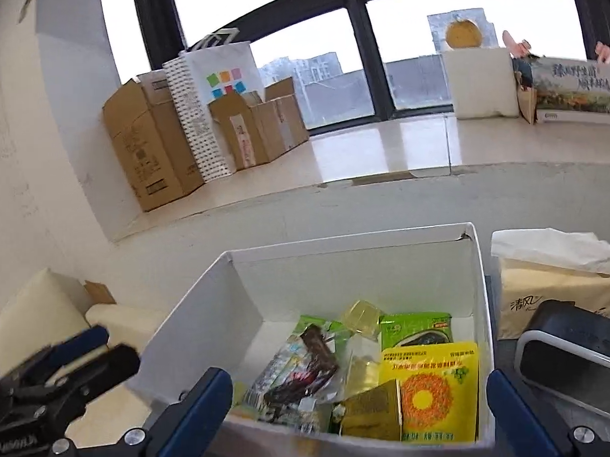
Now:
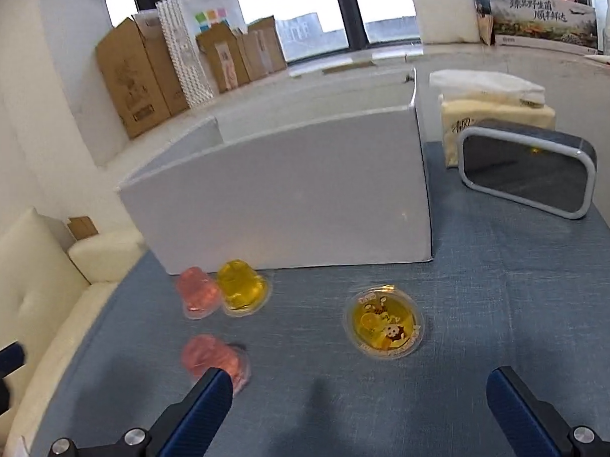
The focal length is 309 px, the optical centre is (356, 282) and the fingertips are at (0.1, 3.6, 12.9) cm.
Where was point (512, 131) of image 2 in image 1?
[581, 343]
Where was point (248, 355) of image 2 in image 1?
out of view
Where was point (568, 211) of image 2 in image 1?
out of view
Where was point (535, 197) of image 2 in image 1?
[591, 402]
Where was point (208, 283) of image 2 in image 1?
out of view
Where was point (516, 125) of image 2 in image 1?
[585, 317]
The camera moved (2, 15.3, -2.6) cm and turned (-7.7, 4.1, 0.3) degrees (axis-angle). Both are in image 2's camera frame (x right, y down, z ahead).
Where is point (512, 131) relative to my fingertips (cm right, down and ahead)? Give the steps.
In image 1: (581, 343)
Lens distortion: too large to triangulate
Depth by eye ≈ 22.7 cm
Right of the camera ≈ 13.9 cm
Down from the camera ≈ -13.5 cm
Offset = (right, down, depth) - fingertips = (13.9, -13.5, 22.7) - (0.1, 3.6, 12.9) = (13.8, -17.1, 9.8) cm
Between the fingers? no
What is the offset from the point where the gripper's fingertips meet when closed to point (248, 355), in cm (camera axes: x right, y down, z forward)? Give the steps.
In image 1: out of view, so can't triangulate
Depth by eye ≈ 20.4 cm
Right of the camera ≈ -7.6 cm
Down from the camera ≈ 5.2 cm
Offset = (right, down, depth) - fingertips = (-7.6, 5.2, 20.4) - (0.1, 3.6, 12.9) = (-7.7, 1.6, 7.5) cm
Between the fingers? no
